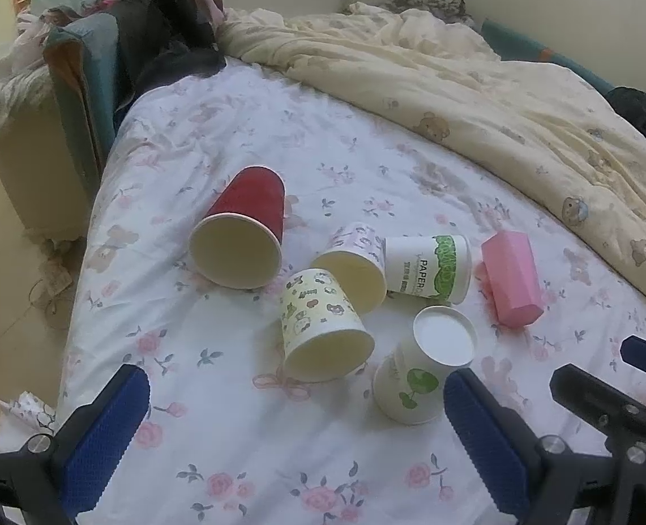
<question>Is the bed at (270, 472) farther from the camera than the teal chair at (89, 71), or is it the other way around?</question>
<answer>the teal chair</answer>
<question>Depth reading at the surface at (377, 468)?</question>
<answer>around 22.5 cm</answer>
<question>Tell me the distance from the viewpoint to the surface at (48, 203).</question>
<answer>around 70.1 cm</answer>
